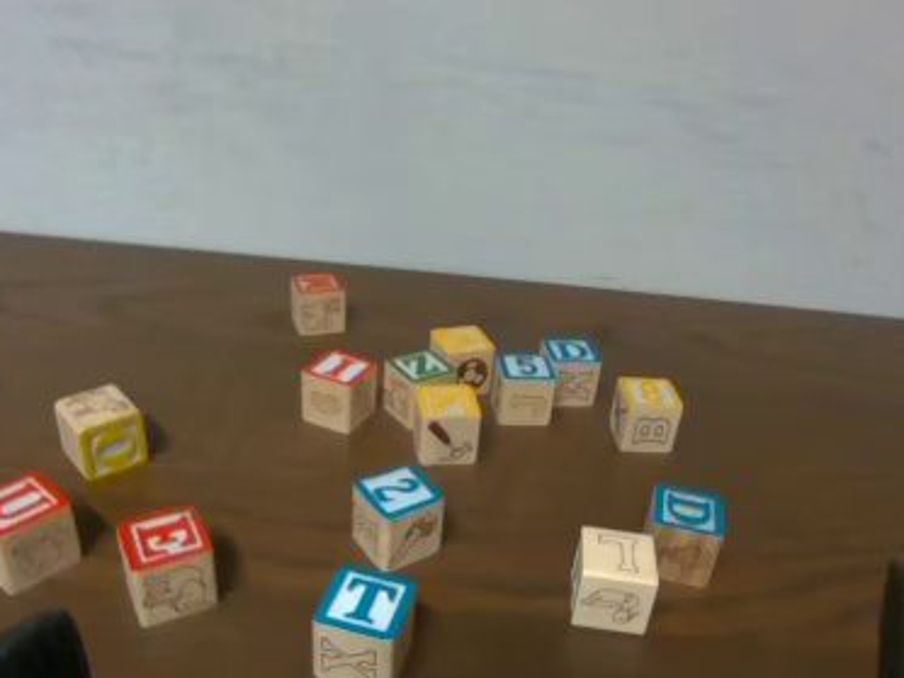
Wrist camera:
### How wide should I open the fingers to get around the plain cube located at (x=618, y=565) in millimeters?
33

